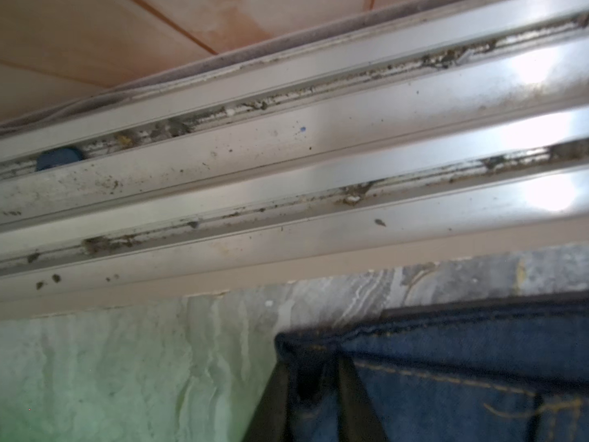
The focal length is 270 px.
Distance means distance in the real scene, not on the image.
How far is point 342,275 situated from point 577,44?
0.124 meters

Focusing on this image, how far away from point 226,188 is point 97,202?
0.280 feet

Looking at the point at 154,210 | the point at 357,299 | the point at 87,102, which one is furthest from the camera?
the point at 87,102

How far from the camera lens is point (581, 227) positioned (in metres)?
0.080

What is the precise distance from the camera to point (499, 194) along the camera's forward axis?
0.296 feet

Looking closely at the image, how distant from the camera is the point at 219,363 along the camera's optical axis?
10.6cm

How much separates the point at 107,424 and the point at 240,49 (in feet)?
0.533

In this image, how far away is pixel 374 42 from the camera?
0.110 metres

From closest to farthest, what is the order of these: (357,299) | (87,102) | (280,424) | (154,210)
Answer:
(280,424) → (357,299) → (154,210) → (87,102)

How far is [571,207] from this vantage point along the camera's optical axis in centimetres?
8.7

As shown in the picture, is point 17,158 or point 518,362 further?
point 17,158

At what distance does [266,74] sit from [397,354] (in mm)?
115

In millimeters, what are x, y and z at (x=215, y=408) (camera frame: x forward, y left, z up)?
(113, 31, -70)

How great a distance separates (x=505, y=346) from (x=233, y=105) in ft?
0.447

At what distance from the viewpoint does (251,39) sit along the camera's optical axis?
0.114 m

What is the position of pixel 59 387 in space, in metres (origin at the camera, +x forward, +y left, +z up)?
(0.122, 0.098, -0.066)

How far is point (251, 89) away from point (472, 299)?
0.379ft

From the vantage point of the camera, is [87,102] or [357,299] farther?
[87,102]

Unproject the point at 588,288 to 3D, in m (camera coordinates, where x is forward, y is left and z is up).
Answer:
(0.078, -0.089, -0.019)

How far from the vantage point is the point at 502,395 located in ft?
0.273

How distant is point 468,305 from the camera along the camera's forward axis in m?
0.085

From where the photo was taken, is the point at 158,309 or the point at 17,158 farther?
the point at 17,158

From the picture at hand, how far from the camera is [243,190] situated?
0.106m
